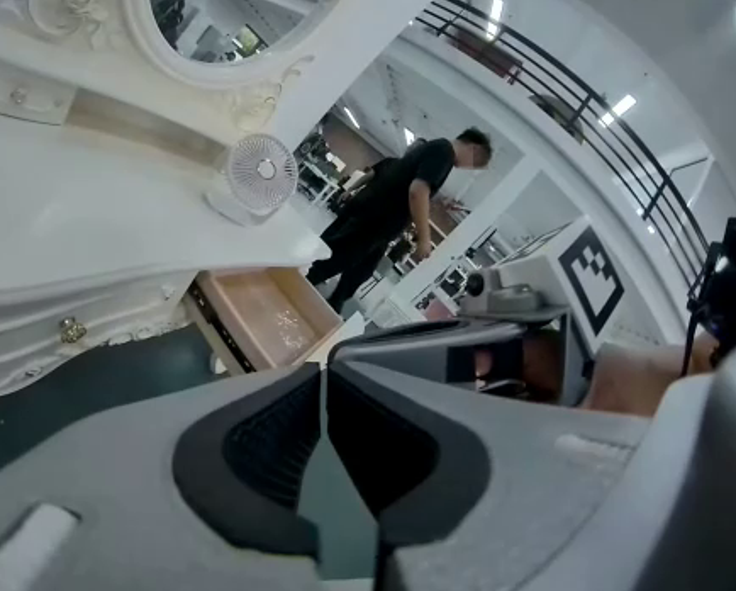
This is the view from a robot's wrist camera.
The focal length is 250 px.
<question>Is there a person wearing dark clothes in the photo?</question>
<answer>Yes, a person in dark clothes is standing in the background.</answer>
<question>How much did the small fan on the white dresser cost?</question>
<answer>I can't tell the fan's price from the photo.</answer>
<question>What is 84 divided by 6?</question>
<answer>It's 14.</answer>
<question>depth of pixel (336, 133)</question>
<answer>4.14 m</answer>
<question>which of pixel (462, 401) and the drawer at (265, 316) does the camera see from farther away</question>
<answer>the drawer at (265, 316)</answer>
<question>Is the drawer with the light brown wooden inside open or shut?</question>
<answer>It's open.</answer>
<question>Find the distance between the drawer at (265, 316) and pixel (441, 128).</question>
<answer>3.88 m</answer>
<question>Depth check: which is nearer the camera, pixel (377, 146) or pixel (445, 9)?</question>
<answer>pixel (445, 9)</answer>
